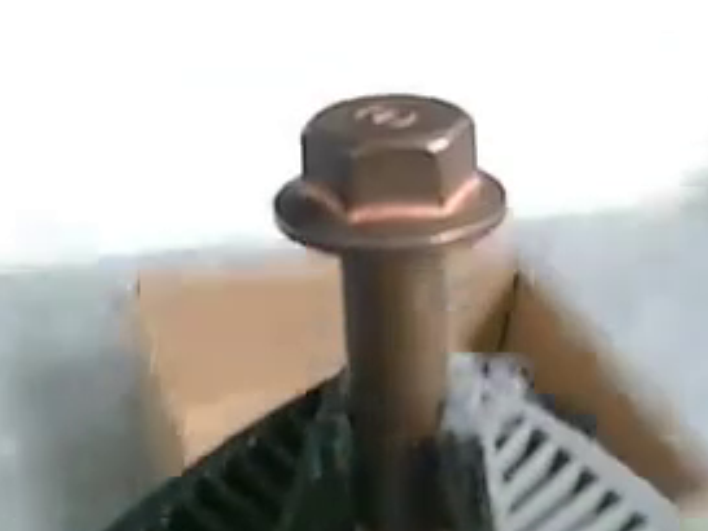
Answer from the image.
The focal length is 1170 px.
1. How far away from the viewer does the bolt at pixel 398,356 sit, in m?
0.107 meters.
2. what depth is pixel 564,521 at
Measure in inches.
3.8 inches.
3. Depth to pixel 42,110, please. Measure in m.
0.471 meters.
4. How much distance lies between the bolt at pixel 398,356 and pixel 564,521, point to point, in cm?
2.1 centimeters.
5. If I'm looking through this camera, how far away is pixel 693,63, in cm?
60.3 centimeters.
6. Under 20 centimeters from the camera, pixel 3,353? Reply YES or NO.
NO.
